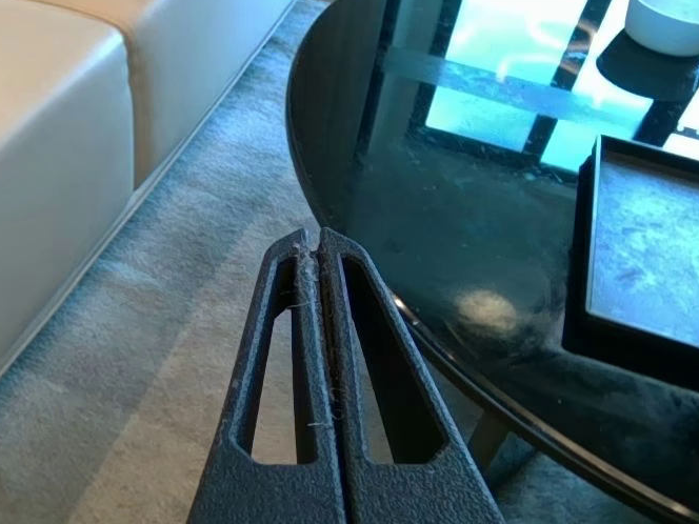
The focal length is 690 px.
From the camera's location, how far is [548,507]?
919 mm

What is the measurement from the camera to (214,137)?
53.68 inches

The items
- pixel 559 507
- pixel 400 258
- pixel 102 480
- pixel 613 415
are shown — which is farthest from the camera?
pixel 559 507

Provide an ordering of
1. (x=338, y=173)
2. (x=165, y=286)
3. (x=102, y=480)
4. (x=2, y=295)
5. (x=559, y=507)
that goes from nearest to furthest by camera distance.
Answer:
(x=338, y=173)
(x=2, y=295)
(x=102, y=480)
(x=559, y=507)
(x=165, y=286)

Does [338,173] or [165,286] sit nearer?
[338,173]

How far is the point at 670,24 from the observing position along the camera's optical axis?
835mm

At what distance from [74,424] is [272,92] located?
894 mm

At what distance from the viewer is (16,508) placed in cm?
77.0

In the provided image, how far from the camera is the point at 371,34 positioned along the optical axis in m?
0.809

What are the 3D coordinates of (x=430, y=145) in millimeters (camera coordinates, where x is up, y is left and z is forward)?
(107, -72, 664)

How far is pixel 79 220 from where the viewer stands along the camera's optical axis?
832 millimetres

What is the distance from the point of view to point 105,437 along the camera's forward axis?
0.863 m

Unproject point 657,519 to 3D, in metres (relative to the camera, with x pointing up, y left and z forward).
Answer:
(-0.154, -0.180, 0.427)

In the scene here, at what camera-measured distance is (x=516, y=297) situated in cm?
53.4

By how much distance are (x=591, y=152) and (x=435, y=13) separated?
0.292 meters

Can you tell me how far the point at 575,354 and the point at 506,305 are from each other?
0.190ft

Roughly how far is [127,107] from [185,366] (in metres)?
0.370

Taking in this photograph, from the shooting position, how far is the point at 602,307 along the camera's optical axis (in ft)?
1.719

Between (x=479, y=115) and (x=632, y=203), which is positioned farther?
(x=479, y=115)

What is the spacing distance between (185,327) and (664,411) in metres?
0.709

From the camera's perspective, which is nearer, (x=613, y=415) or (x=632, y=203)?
(x=613, y=415)

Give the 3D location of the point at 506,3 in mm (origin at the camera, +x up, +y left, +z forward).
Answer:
(324, -193, 909)

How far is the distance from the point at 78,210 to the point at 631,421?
25.39 inches
